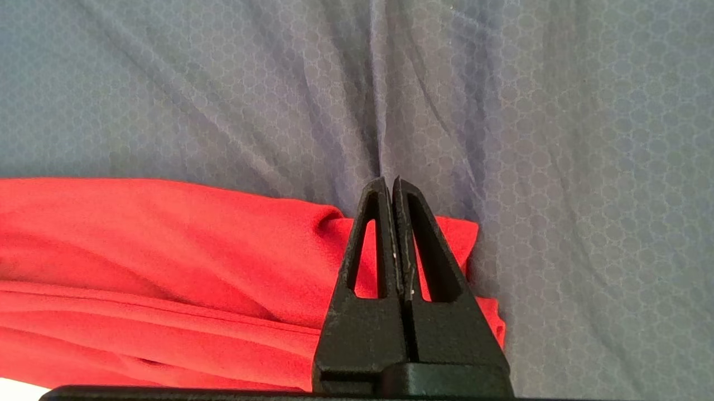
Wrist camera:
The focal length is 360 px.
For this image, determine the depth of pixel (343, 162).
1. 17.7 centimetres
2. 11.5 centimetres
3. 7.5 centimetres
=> 1
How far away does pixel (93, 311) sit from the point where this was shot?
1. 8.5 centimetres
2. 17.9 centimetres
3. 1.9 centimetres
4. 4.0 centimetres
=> 2
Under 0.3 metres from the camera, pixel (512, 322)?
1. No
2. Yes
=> 2
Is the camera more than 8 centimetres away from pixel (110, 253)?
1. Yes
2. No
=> 1
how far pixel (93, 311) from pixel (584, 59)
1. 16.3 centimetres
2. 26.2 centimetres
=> 2
